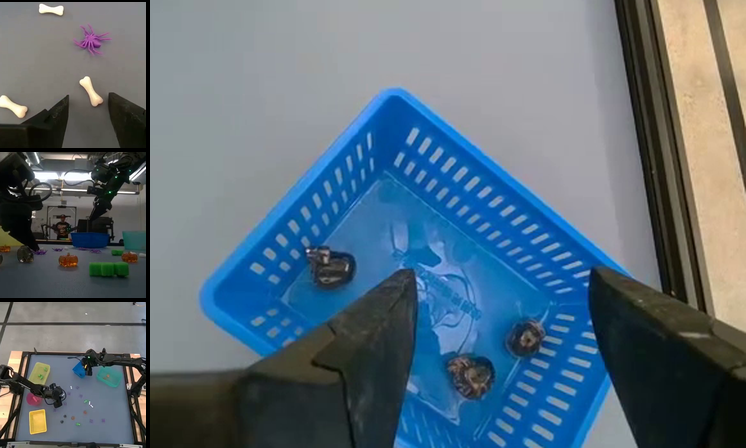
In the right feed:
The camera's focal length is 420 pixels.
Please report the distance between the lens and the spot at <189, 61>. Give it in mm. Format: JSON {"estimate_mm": 209}
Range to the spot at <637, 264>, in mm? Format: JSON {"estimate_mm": 259}
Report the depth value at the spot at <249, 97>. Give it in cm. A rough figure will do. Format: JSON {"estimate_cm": 21}
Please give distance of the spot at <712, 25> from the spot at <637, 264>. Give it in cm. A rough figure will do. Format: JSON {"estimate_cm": 173}
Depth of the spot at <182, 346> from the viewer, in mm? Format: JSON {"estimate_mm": 185}
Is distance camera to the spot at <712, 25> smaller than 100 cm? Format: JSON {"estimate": false}
